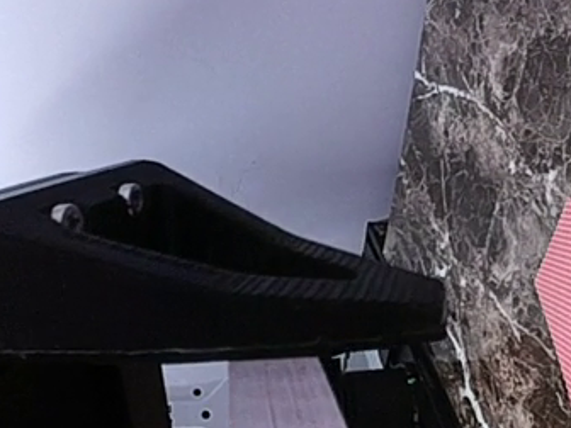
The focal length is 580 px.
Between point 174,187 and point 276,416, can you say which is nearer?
point 276,416

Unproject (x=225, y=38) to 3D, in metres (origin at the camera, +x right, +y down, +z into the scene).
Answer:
(-0.055, -0.157, 0.505)

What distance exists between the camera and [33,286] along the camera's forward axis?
0.080 metres

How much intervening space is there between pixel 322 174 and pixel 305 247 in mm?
484

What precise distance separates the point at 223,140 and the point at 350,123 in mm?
125

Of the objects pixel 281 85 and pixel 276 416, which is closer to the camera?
pixel 276 416

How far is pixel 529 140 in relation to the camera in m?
0.315

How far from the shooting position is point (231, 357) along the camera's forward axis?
0.083 m

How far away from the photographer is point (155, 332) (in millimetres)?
82

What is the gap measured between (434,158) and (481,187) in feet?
0.279

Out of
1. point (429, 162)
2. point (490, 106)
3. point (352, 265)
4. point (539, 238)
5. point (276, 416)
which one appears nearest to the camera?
point (276, 416)

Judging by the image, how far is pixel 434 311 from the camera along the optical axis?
0.086 m

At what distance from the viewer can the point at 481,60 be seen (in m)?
0.370

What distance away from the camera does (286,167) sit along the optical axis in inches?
22.91

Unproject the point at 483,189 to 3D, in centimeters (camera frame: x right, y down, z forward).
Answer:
(13.2, -1.7, 37.4)

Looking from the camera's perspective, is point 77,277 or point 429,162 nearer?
point 77,277

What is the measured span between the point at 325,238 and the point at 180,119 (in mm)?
207

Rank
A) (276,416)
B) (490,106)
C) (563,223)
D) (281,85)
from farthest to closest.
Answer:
(281,85), (490,106), (563,223), (276,416)

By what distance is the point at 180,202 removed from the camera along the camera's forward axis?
119 millimetres

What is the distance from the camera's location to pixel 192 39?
19.77 inches

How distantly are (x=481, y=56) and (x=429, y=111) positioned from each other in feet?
0.326

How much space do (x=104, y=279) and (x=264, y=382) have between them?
0.089ft

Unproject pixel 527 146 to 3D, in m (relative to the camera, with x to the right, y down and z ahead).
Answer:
(0.141, -0.040, 0.318)
